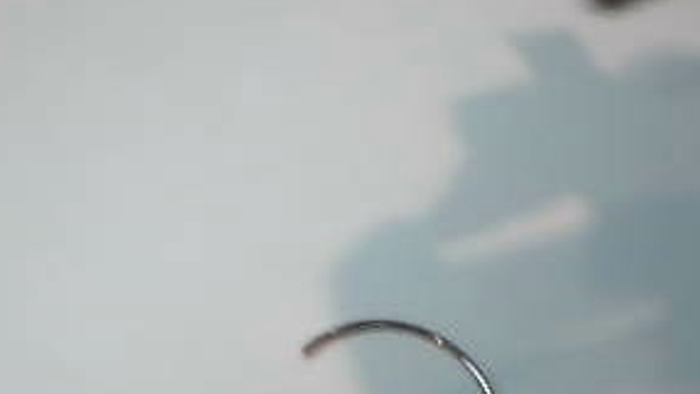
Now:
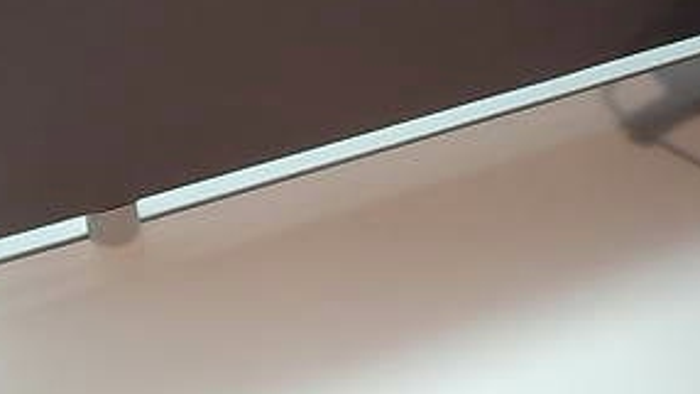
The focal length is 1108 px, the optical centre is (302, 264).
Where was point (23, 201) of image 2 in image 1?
out of view
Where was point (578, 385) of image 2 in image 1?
out of view
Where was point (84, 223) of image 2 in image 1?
out of view
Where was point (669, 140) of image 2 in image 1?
out of view
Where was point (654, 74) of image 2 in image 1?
out of view
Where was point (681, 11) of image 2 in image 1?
out of view
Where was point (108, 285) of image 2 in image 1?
out of view
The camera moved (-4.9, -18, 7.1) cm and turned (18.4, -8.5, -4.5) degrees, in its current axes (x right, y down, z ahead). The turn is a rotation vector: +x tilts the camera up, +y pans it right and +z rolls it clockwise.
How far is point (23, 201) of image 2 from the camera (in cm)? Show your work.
In image 1: out of view, so can't triangulate
Estimated depth ≈ 45.7 cm
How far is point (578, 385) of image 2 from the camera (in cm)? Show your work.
In image 1: out of view, so can't triangulate
Estimated depth ≈ 43.8 cm
